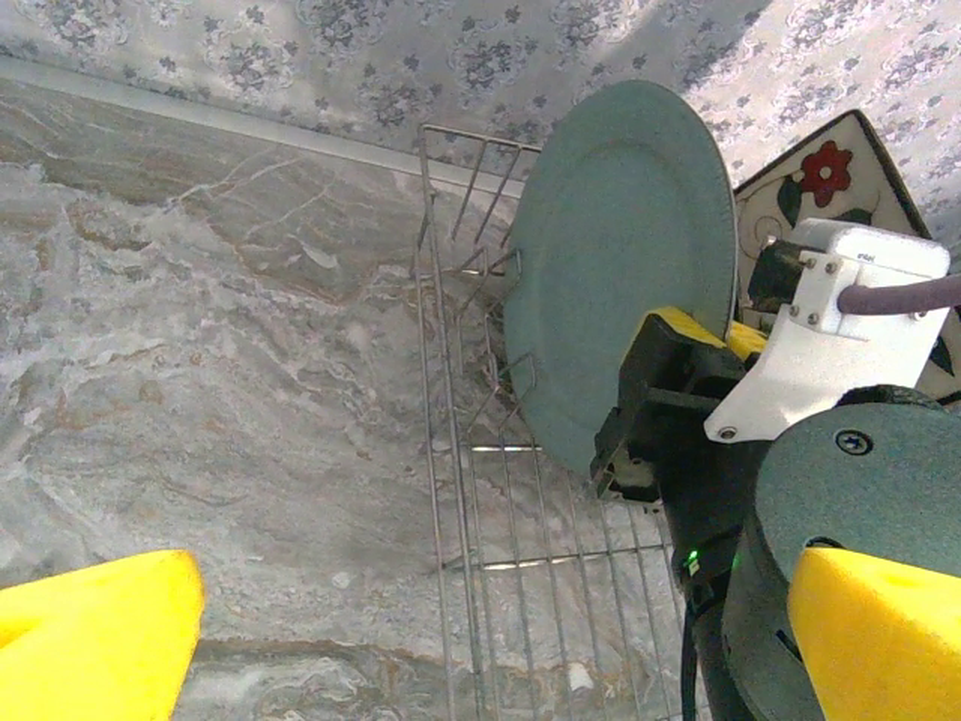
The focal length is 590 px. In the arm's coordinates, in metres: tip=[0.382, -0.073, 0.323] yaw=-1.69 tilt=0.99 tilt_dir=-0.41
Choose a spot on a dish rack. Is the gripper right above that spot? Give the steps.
Dish rack: pixel (446, 497)
Going straight down, the gripper lands at: (283, 643)
Error right in the image ≈ 0.097 m
Error up in the image ≈ 0.097 m
Image right, in the arm's axes = (cos(yaw), sin(yaw)) = (cos(-1.69), sin(-1.69)) = (-0.119, -0.993)
Image up, in the arm's axes = (-sin(yaw), cos(yaw)) = (0.993, -0.119)
Move = error right · image right + error up · image up = 0.097 · (-0.119, -0.993) + 0.097 · (0.993, -0.119) = (0.085, -0.108) m
Goal = tip + move = (0.382, -0.073) + (0.085, -0.108) = (0.467, -0.181) m
Distance to move = √(0.085² + (-0.108)²) = 0.137 m
Lined up (within 0.02 m)? 0.137 ≥ 0.02, so no
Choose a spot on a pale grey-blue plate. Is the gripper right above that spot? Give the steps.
Pale grey-blue plate: pixel (616, 271)
Going straight down, the gripper lands at: (283, 643)
Error right in the image ≈ 0.135 m
Error up in the image ≈ 0.191 m
Image right, in the arm's axes = (cos(yaw), sin(yaw)) = (cos(-1.69), sin(-1.69)) = (-0.119, -0.993)
Image up, in the arm's axes = (-sin(yaw), cos(yaw)) = (0.993, -0.119)
Move = error right · image right + error up · image up = 0.135 · (-0.119, -0.993) + 0.191 · (0.993, -0.119) = (0.174, -0.157) m
Goal = tip + move = (0.382, -0.073) + (0.174, -0.157) = (0.556, -0.230) m
Distance to move = √(0.174² + (-0.157)²) = 0.234 m
Lined up (within 0.02 m)? 0.234 ≥ 0.02, so no
